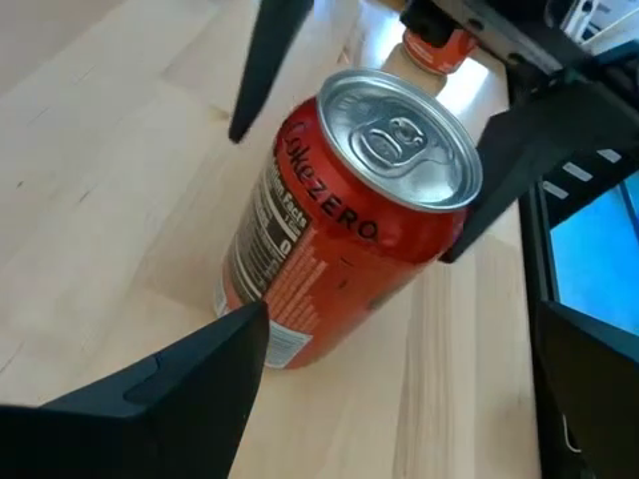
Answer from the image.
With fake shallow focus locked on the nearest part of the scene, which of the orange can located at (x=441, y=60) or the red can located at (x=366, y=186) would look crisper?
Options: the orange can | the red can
the red can

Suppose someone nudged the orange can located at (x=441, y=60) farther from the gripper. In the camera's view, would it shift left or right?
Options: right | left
right

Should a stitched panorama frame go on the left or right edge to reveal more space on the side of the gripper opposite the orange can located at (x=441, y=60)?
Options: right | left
left

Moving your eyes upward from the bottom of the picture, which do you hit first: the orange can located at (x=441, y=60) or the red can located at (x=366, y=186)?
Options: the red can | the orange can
the red can

